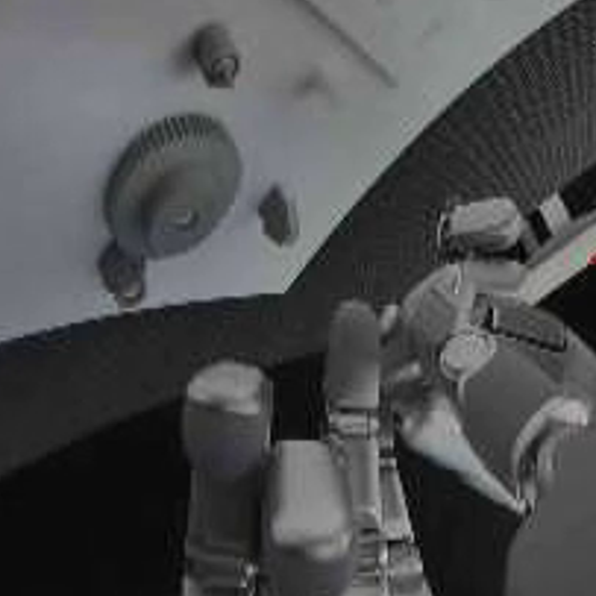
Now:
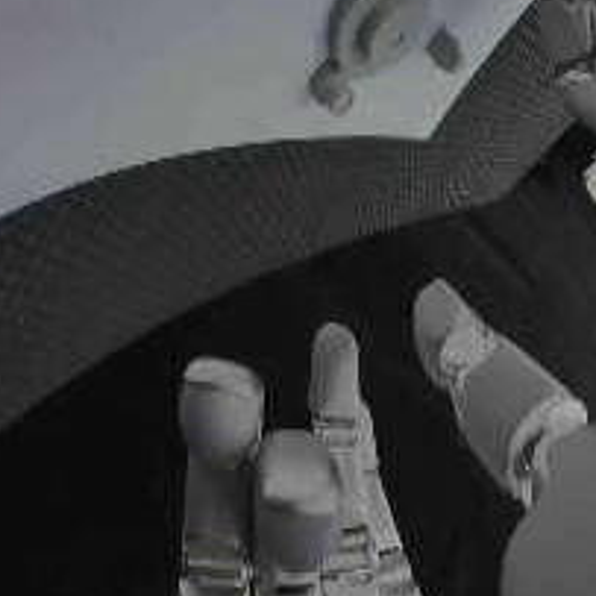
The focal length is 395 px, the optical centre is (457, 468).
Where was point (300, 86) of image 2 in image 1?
[90, 268]
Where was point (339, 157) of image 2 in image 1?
[166, 322]
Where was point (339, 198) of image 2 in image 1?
[178, 356]
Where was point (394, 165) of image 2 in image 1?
[245, 320]
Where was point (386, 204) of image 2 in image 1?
[243, 353]
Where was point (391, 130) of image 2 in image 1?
[231, 291]
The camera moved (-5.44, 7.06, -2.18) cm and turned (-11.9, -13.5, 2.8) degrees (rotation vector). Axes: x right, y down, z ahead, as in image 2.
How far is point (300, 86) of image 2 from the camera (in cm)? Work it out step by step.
Same point in image 1: (90, 268)
Lens distortion: too large to triangulate
Depth by eye ≈ 16.3 cm
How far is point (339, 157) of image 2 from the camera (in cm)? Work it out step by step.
Same point in image 1: (166, 322)
Lens distortion: too large to triangulate
Depth by eye ≈ 25.1 cm
